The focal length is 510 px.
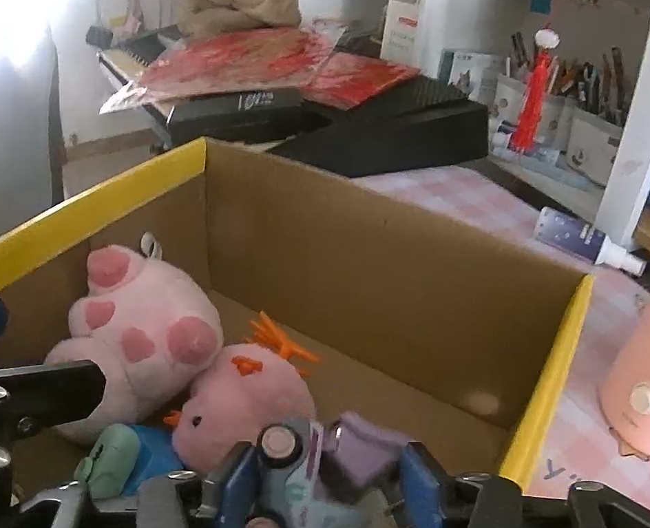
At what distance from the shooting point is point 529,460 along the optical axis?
0.450 feet

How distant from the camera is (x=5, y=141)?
0.964 meters

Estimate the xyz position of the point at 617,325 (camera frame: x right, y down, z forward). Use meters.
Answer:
(0.246, 0.045, 0.381)

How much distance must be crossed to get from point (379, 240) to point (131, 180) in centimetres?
14.0

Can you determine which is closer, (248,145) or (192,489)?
(192,489)

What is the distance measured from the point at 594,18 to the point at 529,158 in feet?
1.028

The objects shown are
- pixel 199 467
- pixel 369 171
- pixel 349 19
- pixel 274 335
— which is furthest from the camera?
pixel 349 19

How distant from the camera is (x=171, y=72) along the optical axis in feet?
2.603

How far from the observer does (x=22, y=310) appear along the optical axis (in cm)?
22.6

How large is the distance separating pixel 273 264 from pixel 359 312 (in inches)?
2.49

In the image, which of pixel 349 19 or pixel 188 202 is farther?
pixel 349 19

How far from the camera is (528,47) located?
735 millimetres

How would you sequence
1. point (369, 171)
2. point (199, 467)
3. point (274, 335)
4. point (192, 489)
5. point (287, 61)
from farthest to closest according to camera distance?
point (287, 61), point (369, 171), point (274, 335), point (199, 467), point (192, 489)

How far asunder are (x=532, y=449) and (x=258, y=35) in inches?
36.46

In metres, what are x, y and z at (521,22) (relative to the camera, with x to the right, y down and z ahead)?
(0.342, -0.439, 0.796)

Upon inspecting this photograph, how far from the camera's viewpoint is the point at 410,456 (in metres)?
0.120

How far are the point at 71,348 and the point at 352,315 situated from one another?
162 mm

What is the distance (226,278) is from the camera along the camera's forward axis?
1.160 ft

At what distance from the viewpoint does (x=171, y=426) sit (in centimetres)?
24.2

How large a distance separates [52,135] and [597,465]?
1129mm

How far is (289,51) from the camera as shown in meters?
0.793

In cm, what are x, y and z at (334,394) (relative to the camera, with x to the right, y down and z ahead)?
(0.6, 7.8, 30.2)

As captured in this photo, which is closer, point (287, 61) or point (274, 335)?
point (274, 335)
